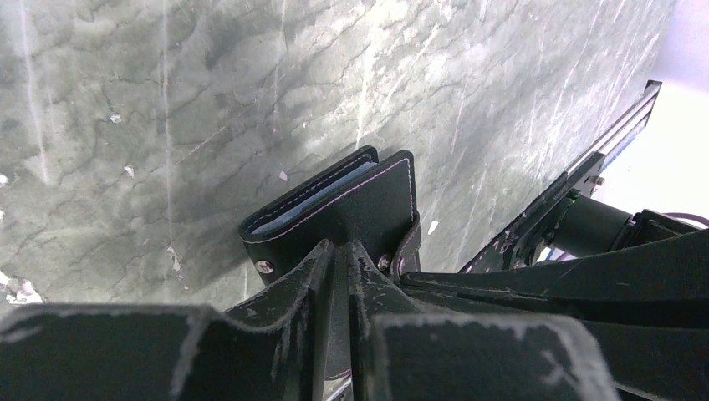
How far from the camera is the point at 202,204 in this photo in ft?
0.403

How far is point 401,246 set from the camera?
178 millimetres

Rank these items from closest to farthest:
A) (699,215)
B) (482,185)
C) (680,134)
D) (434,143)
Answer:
(434,143) < (482,185) < (680,134) < (699,215)

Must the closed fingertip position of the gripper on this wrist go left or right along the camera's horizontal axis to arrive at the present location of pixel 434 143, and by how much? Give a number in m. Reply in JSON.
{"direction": "right", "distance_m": 0.050}

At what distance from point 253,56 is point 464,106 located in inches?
5.10

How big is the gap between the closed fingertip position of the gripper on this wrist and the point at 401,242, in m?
0.042

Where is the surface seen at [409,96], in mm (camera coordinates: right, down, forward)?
(26, -50, 169)

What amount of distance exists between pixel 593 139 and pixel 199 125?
1.404ft

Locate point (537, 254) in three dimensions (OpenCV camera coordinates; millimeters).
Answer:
(201, 57, 393)

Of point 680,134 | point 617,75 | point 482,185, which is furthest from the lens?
point 680,134

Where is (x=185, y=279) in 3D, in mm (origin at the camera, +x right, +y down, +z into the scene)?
(-61, 28, 130)

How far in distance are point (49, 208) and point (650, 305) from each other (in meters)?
0.173

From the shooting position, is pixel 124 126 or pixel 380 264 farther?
pixel 380 264

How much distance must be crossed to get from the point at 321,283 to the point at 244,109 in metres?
0.062

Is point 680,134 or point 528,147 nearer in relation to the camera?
point 528,147

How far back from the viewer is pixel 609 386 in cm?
3.1

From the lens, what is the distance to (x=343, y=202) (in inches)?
5.75

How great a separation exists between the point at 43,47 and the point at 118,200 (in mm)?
42

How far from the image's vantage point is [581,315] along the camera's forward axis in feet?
0.407

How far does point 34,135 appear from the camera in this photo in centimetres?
8.7

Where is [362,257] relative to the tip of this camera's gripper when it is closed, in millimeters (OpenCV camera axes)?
(9, 1, -30)

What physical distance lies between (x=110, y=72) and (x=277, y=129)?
0.052 metres

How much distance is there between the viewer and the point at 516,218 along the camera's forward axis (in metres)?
0.339

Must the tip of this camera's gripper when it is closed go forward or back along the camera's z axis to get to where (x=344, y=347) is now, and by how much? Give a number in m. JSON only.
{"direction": "forward", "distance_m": 0.036}

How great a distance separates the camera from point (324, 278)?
4.79 inches

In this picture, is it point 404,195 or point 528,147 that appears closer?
point 404,195

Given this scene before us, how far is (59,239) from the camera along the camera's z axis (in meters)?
0.099
